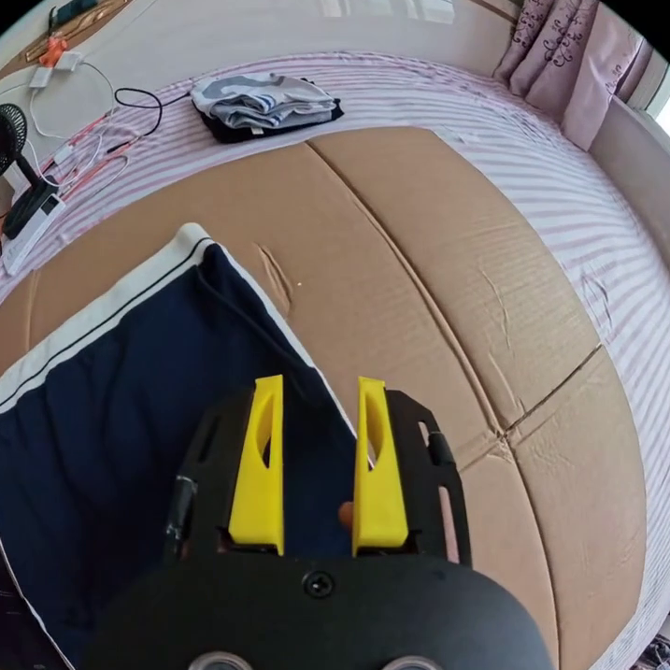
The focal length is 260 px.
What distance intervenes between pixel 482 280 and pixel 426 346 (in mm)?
154

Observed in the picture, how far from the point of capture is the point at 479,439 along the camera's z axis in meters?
0.28

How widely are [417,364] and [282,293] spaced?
0.613 ft

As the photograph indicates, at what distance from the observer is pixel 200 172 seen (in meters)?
0.43

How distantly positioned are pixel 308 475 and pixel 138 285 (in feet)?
1.05

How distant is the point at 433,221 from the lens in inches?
15.77

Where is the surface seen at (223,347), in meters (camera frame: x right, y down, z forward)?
(-0.123, 0.010, 0.275)

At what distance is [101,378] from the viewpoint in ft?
0.80

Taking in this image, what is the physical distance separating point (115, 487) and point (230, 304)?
0.859 feet

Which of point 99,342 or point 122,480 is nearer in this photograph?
point 122,480

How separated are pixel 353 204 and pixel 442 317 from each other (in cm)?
22.5

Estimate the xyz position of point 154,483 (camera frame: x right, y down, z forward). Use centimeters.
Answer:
(-19.9, 15.5, 21.1)

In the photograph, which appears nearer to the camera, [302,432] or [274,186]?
[302,432]

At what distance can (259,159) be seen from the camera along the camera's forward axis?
0.45 meters

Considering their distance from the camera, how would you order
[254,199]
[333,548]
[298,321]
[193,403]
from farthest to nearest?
[254,199]
[298,321]
[193,403]
[333,548]

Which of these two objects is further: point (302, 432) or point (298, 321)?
point (298, 321)

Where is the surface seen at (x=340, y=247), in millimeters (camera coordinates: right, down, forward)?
(9, -124, 363)

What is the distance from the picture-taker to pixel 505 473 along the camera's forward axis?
0.26 m

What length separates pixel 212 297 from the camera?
0.962ft

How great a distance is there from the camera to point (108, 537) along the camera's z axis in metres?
0.17

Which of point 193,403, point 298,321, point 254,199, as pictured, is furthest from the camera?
point 254,199

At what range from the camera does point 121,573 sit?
15.2cm

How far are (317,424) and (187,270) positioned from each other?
250 mm
